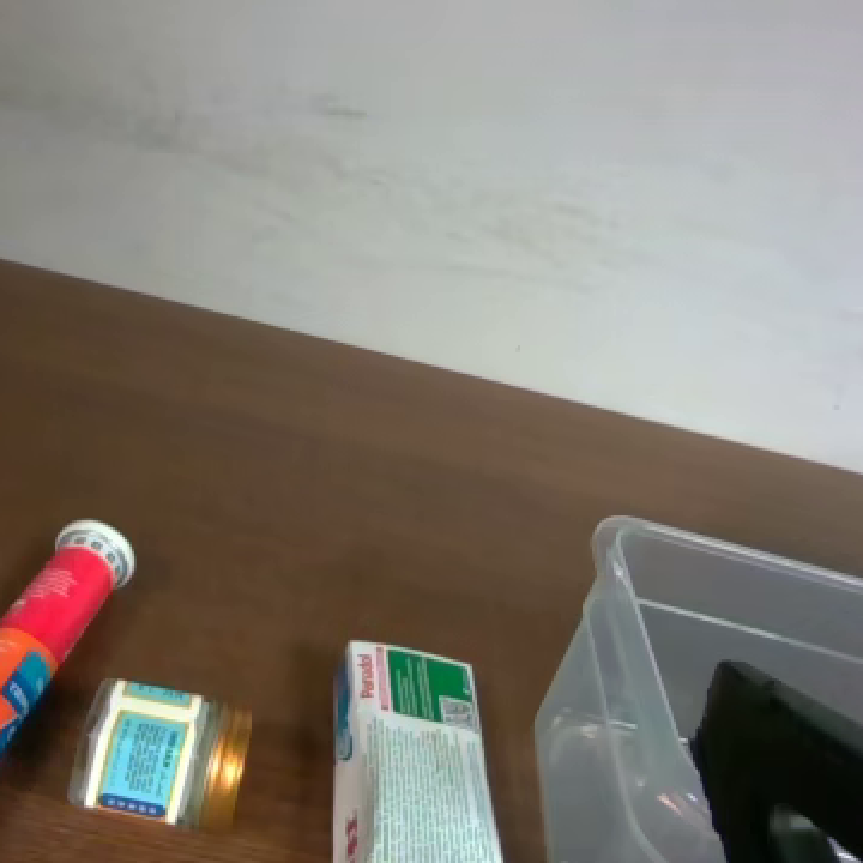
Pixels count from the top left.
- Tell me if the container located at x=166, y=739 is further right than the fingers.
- nope
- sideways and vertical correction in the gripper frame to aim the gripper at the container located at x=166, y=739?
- left by 5.0 cm; down by 11.8 cm
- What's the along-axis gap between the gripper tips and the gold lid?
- 9.8 cm
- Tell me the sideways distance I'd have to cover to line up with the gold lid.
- left by 3.2 cm
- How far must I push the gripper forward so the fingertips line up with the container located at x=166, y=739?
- 10.2 cm
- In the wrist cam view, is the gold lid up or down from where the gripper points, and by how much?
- down by 12.6 cm
